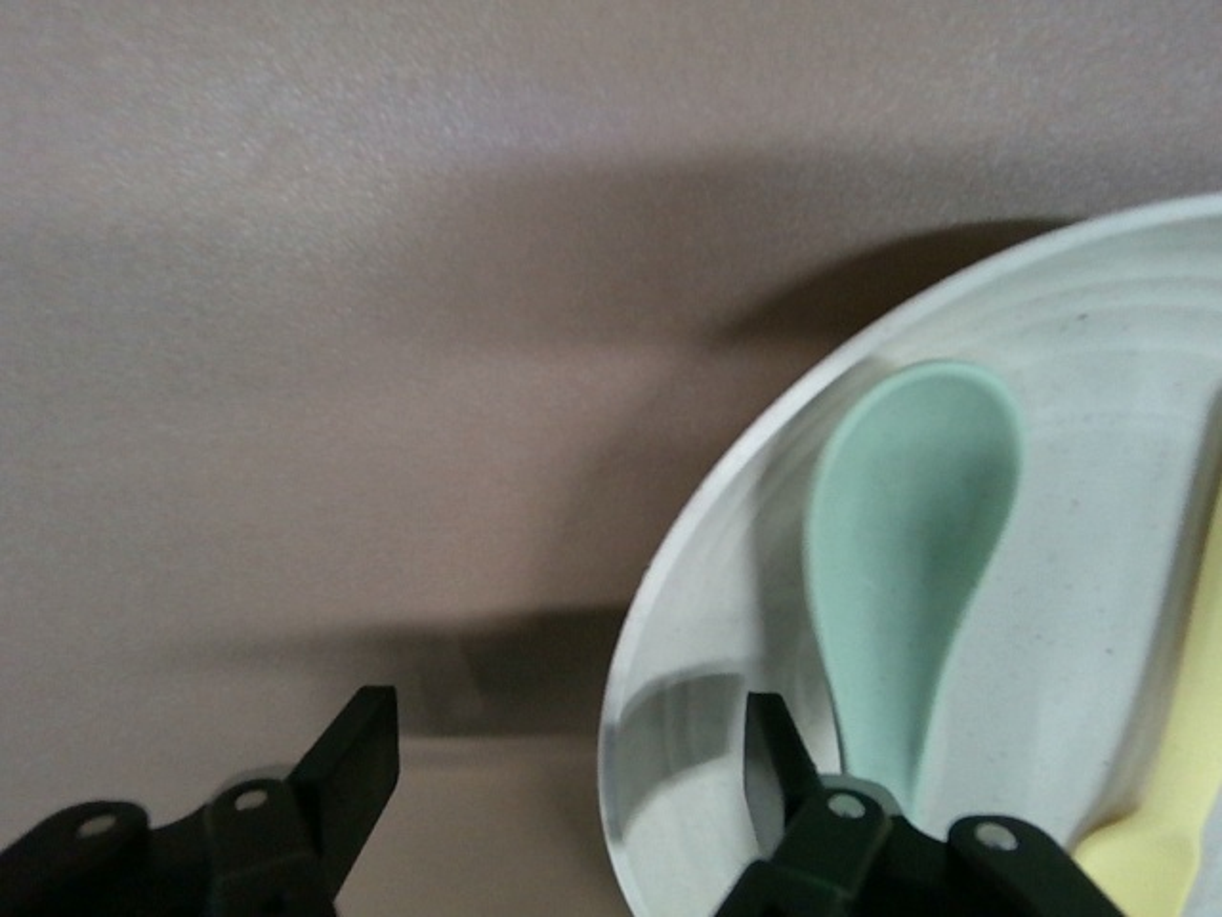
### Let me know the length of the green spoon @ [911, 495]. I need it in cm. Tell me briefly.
The length of the green spoon @ [911, 495] is about 7 cm.

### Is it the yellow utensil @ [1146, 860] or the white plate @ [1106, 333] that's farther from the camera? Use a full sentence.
Comparing the yellow utensil @ [1146, 860] with the white plate @ [1106, 333], the object at greater depth is the yellow utensil.

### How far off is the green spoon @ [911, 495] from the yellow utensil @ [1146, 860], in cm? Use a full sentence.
As the crow flies, the yellow utensil @ [1146, 860] to the green spoon @ [911, 495] is 11 cm.

